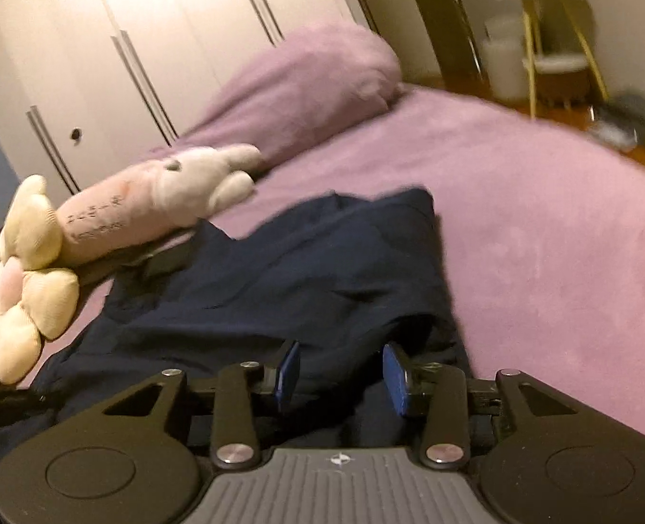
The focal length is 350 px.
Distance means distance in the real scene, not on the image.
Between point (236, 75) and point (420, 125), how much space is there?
47.5 cm

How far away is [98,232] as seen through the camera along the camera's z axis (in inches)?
24.19

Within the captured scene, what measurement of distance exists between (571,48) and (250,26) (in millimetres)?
1808

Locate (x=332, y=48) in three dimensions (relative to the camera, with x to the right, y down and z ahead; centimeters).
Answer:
(1.5, -44.7, 64.9)

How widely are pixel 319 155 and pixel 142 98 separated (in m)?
1.759

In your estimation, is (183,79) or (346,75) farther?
(183,79)

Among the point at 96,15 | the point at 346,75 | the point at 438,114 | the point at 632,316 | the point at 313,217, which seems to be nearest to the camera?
the point at 632,316

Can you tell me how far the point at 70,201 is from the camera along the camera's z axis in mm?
637

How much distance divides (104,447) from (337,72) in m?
0.728

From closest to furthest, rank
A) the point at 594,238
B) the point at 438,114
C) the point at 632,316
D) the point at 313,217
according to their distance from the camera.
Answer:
the point at 632,316 → the point at 594,238 → the point at 313,217 → the point at 438,114

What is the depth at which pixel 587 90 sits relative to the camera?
53.72 inches

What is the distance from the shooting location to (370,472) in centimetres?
5.2

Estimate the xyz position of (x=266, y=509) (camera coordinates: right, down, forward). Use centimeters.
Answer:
(-0.9, 3.7, 4.4)

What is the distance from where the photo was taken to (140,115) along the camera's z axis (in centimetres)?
183.4

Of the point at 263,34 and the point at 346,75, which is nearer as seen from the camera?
the point at 346,75

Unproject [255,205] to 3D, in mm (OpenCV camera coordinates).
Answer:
(-111, -93, 572)

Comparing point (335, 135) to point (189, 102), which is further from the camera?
point (189, 102)

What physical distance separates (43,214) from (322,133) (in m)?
0.609

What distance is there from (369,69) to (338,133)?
0.506 ft

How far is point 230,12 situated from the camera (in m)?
1.597

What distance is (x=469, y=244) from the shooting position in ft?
0.901

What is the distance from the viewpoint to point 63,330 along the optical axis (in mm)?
577

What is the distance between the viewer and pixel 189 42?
1659mm
